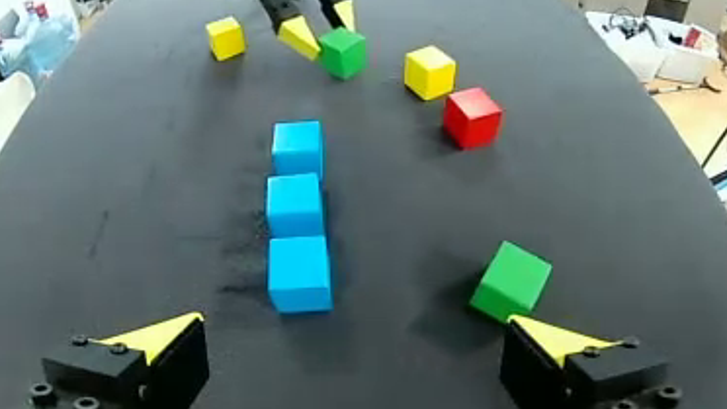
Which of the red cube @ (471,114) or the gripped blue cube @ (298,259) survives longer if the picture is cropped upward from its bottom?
the red cube
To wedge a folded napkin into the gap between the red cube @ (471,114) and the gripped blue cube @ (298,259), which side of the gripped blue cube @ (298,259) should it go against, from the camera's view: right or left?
right
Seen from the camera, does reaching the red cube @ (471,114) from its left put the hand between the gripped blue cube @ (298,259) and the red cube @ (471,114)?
yes
